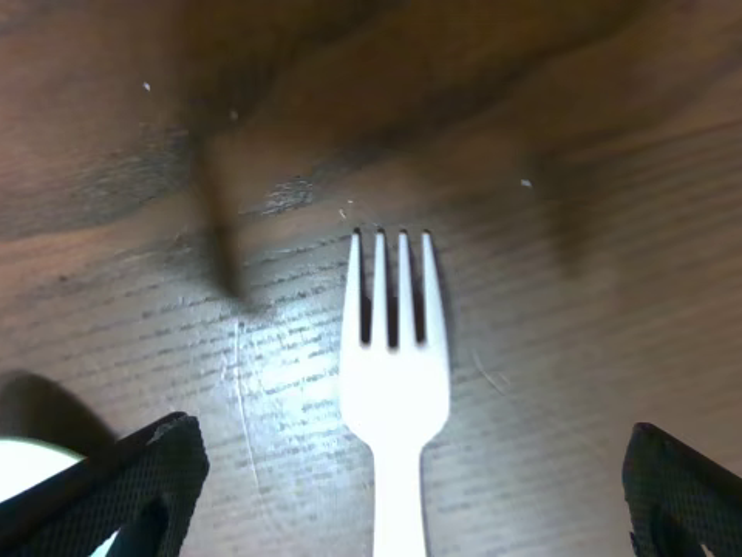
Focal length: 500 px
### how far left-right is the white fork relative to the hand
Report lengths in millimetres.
Left: 3mm.

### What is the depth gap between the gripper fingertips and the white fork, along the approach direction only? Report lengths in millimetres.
Approximately 24mm.

